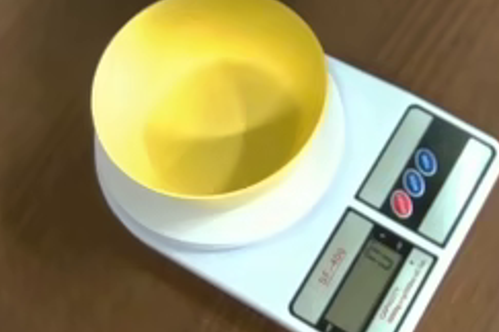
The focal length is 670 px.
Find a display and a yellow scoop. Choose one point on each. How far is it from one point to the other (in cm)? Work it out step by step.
Display: at (376, 263), depth ≈ 36.0 cm
Yellow scoop: at (212, 74), depth ≈ 38.0 cm
Offset across the image ≈ 13.9 cm
Depth offset = 38.0 - 36.0 = 2.0 cm
Total distance = sqrt(offset across the image^2 + depth offset^2) = sqrt(13.9^2 + 2.0^2) = 14.0 cm
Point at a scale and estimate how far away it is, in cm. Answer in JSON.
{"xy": [331, 253], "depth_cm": 36.1}
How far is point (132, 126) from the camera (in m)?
0.365
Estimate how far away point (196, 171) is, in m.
0.362
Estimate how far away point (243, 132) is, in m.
0.369
